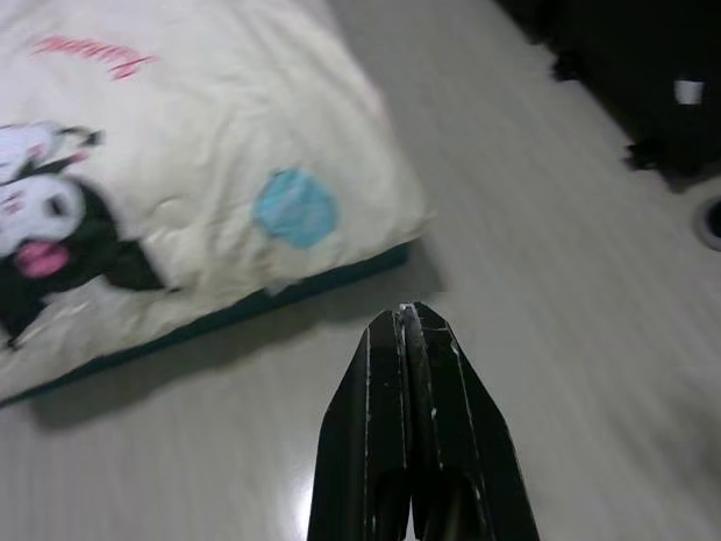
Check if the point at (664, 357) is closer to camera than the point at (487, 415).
Nope.
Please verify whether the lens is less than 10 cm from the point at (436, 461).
Yep.
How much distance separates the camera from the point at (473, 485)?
6.4 cm.
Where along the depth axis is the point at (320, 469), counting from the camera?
6.9 cm.
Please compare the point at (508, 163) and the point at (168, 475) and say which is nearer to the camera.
The point at (168, 475).
